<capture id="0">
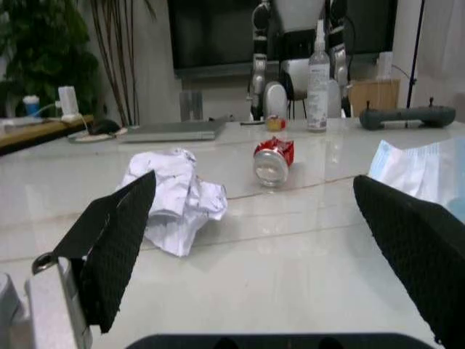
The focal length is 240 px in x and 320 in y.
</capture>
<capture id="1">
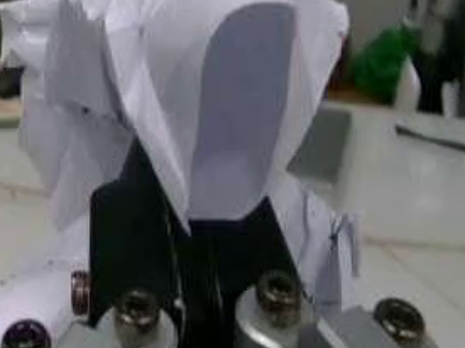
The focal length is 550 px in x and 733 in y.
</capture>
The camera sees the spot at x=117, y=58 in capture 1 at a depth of 11.7 cm.
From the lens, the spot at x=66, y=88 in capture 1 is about 14.7 cm away.
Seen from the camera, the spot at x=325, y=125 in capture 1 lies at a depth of 68.1 cm.
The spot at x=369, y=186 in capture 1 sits 60.1 cm from the camera.
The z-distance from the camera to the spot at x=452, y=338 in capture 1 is 42.9 cm.
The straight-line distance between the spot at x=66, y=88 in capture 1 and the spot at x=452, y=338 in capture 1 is 35.9 cm.
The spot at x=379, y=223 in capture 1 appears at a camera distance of 54.7 cm.
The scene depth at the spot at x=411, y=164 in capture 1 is 64.4 cm.
